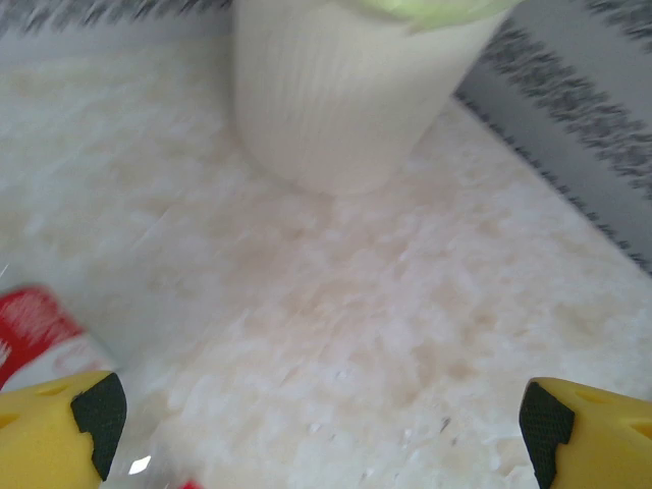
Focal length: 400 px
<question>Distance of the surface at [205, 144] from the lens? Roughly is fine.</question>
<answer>46 centimeters</answer>
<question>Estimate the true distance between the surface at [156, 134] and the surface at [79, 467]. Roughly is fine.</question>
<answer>43 centimeters</answer>
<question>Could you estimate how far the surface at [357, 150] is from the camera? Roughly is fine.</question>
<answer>39 centimeters</answer>
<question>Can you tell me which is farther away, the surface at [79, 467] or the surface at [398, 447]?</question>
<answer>the surface at [398, 447]</answer>
